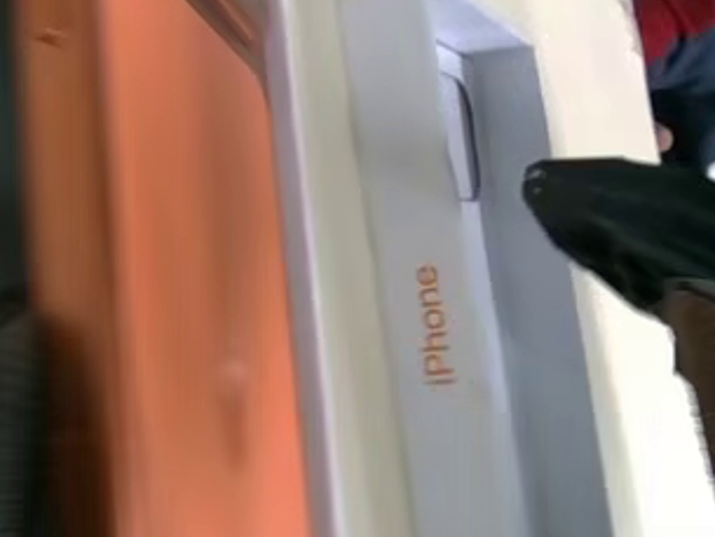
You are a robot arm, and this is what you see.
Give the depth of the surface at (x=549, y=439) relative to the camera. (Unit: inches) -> 13.6 inches
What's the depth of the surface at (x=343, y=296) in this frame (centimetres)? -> 24.6 centimetres
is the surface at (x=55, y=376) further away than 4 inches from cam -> no
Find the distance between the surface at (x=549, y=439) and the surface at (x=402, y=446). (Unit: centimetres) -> 10.4 centimetres
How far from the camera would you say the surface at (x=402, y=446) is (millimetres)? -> 260 millimetres
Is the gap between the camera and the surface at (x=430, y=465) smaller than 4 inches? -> no
